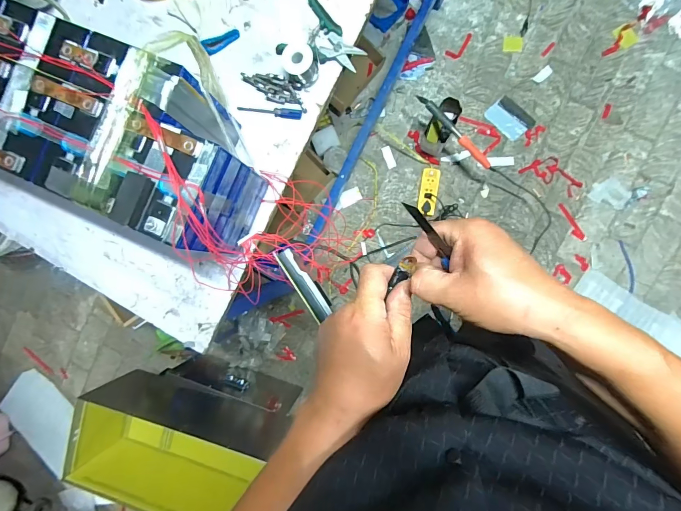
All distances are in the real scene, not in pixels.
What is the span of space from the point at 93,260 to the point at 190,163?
0.432m

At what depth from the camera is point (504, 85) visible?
127.9 centimetres

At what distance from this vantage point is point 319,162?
4.343 feet

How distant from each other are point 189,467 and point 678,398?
4.696ft

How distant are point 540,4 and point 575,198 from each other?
69.8cm

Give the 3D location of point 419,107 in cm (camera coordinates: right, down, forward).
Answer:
(29.2, -55.0, 131.6)

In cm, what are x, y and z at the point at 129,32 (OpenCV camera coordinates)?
(-40.9, -43.3, 68.5)

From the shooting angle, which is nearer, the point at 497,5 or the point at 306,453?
the point at 306,453

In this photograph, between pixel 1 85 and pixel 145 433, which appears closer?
pixel 1 85

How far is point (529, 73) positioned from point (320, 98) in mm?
1011

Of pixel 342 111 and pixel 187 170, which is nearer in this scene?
pixel 187 170

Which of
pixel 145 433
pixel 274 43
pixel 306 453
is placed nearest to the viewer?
pixel 306 453

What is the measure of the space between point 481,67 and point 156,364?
1.719m

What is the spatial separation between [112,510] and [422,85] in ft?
7.260

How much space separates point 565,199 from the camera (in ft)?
4.126

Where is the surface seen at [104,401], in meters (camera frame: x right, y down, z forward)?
(-0.811, 0.503, 1.221)

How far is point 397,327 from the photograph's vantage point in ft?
1.025

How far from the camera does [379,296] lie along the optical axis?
31.1 cm

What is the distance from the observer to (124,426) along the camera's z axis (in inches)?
49.71

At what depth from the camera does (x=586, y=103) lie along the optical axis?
1.241 metres

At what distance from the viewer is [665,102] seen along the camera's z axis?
3.967 ft

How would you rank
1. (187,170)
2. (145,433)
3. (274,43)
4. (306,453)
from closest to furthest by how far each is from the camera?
(306,453), (187,170), (274,43), (145,433)

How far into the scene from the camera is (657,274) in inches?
48.20
